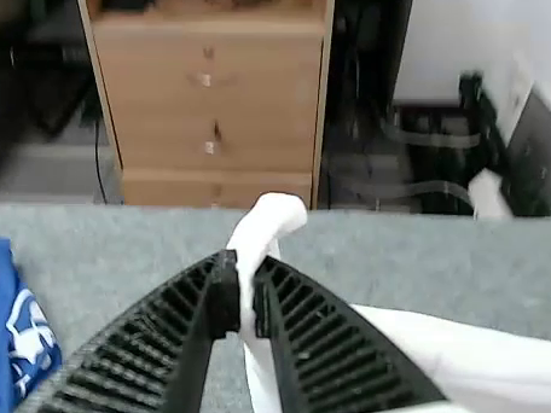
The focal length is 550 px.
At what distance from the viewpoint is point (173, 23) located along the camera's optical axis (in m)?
1.13

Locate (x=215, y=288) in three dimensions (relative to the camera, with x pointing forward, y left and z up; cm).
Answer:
(11.9, 1.3, -1.7)

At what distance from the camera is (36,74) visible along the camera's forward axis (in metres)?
2.08

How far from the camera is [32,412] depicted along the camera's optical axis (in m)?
0.08

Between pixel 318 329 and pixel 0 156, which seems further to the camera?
pixel 0 156

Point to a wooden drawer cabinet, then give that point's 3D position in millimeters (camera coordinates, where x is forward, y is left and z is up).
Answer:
[207,68], at (1168, 148, 299)

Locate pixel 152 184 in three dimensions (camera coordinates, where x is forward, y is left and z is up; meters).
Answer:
(1.383, 0.310, 0.057)

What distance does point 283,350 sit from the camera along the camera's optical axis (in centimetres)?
9.8

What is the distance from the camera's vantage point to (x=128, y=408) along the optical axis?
8.3 cm

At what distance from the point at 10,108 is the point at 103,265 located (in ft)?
5.25

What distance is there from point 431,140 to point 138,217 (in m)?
1.09

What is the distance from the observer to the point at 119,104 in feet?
4.07

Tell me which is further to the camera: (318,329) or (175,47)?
(175,47)

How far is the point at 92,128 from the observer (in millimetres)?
1836

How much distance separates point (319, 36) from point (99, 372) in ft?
3.57

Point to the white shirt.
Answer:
(266, 225)

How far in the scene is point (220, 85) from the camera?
1.19m

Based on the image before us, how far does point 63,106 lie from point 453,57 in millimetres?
1324

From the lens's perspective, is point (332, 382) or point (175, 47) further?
point (175, 47)
